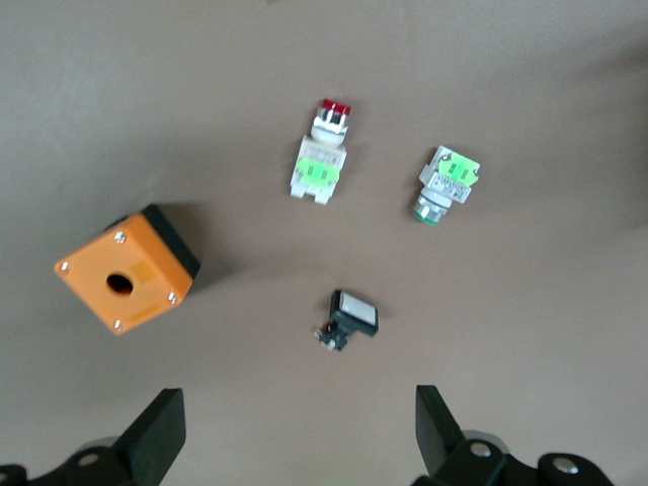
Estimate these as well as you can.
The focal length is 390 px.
> Please tell me the depth of the spot at x=242, y=328 as seen from the camera. Use cm. Roughly is fine.
41
> Guess how far the spot at x=216, y=23 is from the lens. Use cm. Roughly is fine.
30
> What depth does the camera see the spot at x=329, y=393 at? Use cm. Roughly is fine.
46
> Range to the spot at x=630, y=142? Use cm. Roughly is fine.
34
